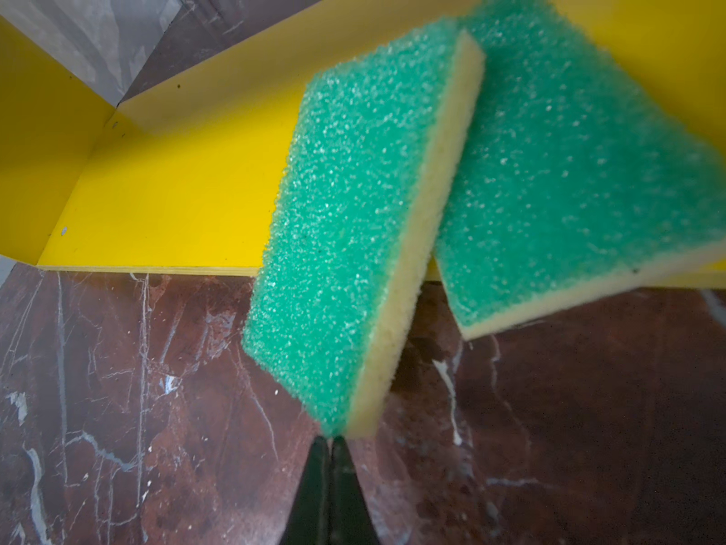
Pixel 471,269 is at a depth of 0.100 meters.
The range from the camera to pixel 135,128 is 0.292 meters.
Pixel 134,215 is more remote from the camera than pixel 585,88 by 0.131 meters.
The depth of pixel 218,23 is 0.330 meters.
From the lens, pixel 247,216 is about 0.176 meters away.
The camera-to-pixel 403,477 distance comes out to 0.111 meters.
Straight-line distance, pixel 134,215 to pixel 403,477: 0.262 meters.
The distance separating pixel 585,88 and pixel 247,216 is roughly 0.155 meters.
